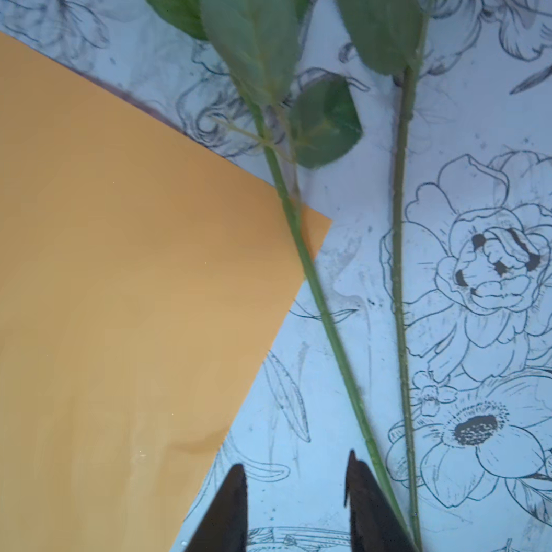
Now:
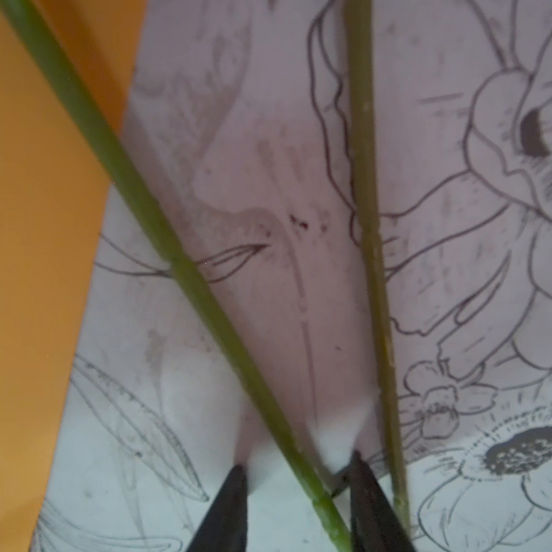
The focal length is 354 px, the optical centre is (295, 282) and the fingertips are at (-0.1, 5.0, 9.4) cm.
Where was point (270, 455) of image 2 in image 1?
[347, 414]
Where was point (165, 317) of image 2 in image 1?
[311, 336]
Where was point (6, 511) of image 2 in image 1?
[207, 434]
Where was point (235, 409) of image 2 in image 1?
[333, 386]
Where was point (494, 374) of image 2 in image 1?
[455, 381]
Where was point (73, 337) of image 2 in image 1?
[270, 341]
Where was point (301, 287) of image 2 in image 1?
[369, 329]
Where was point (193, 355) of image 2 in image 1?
[319, 356]
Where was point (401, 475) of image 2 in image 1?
[411, 438]
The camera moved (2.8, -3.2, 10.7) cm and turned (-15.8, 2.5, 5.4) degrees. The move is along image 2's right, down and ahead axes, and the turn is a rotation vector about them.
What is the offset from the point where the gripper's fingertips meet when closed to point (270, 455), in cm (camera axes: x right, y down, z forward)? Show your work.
Same point in image 1: (347, 414)
Lens distortion: small
With the camera's turn undone = (347, 414) rotated by (15.8, -2.5, -5.4) degrees = (336, 306)
Disparity in y = 306 − 455 = -149 px
Pixels from centre = 306 − 282 = 24 px
Depth = (focal length × move down − pixels from centre × move ahead) ÷ disparity = (354 × (-3.2) − 24 × 10.7) ÷ (-149) = (-1132.8 − 256.8) ÷ (-149) = -1389.6 ÷ (-149) = 9.3 cm
Right of the camera ≈ -0.7 cm
Down from the camera ≈ 4.3 cm
From the fingertips = (right, down, depth) − fingertips = (-0.7, 4.3, 9.3) − (-0.1, 5.0, 9.4) = (-0.6, -0.7, -0.1) cm
Between the fingers? yes
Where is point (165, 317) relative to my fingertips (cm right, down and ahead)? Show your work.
Same point in image 1: (311, 336)
Lens distortion: small
With the camera's turn undone = (311, 336) rotated by (15.8, -2.5, -5.4) degrees = (296, 237)
Disparity in x = 296 − 165 = 131 px
Pixels from centre = 296 − 295 = 1 px
Depth = (focal length × move right − pixels from centre × move ahead) ÷ disparity = (354 × 2.8 − 1 × 10.7) ÷ 131 = (991.2 − 10.7) ÷ 131 = 980.5 ÷ 131 = 7.5 cm
Right of the camera = (x − centre x) × depth ÷ focal length = (165 − 295) × 7.5 ÷ 354 = -2.8 cm
Down from the camera = (y − centre y) × depth ÷ focal length = (317 − 282) × 7.5 ÷ 354 = 0.7 cm
From the fingertips = (right, down, depth) − fingertips = (-2.8, 0.7, 7.5) − (-0.1, 5.0, 9.4) = (-2.7, -4.3, -1.9) cm
Between the fingers? no
